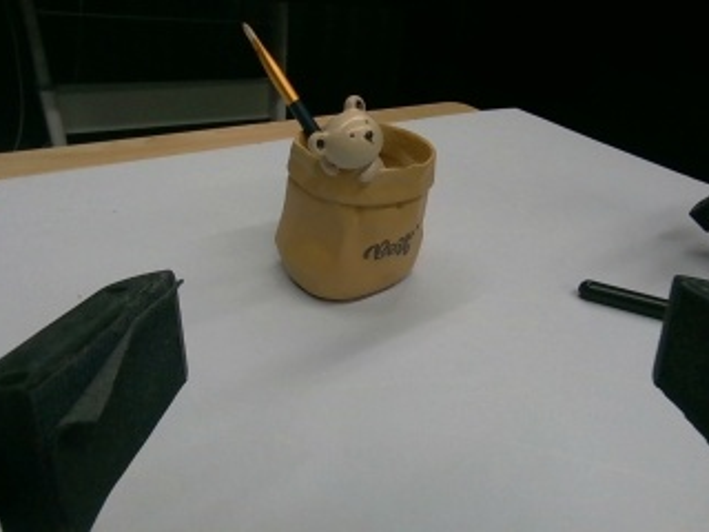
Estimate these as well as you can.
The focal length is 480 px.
farther item, the point at <579, 191> vs the point at <47, 114> = the point at <47, 114>
the point at <597, 282> camera range = 0.29 metres
the point at <262, 338> depth value = 0.24 metres
further back: the point at <393, 502> or the point at <656, 213> = the point at <656, 213>
the point at <444, 200> depth estimate = 0.39 metres
